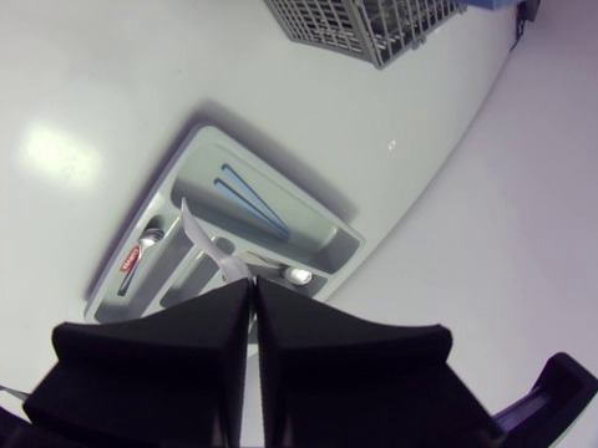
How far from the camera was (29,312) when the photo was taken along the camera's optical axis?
22.8 cm

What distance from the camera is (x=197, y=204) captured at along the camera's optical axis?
287mm

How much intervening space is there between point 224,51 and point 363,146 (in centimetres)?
26.3

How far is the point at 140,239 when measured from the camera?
0.889 ft

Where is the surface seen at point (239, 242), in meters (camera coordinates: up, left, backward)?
(-0.021, 0.066, -0.313)

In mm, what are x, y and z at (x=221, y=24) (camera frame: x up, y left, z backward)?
(175, 62, -195)

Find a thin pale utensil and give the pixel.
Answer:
(191, 224)

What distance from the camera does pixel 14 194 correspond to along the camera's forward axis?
158 mm

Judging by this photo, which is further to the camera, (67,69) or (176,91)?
(176,91)

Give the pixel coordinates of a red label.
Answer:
(130, 254)

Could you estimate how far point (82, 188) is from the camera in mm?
206

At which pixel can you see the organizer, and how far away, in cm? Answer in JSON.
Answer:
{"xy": [330, 237], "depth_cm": 51.2}

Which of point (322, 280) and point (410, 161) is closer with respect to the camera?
point (322, 280)

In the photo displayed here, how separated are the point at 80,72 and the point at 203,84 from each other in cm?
11.3

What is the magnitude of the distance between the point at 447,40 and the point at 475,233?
1.412 feet

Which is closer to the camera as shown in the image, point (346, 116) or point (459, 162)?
point (346, 116)

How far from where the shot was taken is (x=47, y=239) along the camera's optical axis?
20.5cm

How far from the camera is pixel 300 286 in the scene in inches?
20.12

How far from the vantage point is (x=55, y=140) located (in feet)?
0.538

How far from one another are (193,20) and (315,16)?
0.334 feet
